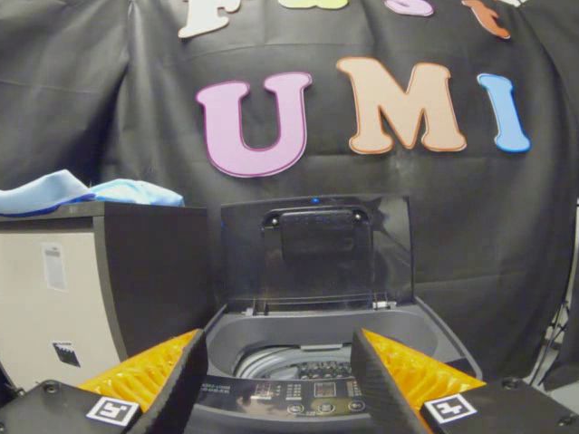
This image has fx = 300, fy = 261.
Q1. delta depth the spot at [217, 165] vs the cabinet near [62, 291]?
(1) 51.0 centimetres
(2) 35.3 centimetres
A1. (1) 51.0 centimetres

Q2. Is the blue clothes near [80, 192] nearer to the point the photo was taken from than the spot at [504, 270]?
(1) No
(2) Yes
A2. (2) Yes

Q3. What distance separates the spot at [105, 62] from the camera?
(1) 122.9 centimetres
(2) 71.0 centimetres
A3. (2) 71.0 centimetres

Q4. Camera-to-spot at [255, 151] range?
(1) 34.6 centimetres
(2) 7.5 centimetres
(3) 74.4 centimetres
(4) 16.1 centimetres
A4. (3) 74.4 centimetres

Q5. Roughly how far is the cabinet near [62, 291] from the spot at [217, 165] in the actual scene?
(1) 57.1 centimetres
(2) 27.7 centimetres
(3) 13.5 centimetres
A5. (1) 57.1 centimetres

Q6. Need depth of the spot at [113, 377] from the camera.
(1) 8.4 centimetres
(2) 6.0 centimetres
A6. (1) 8.4 centimetres

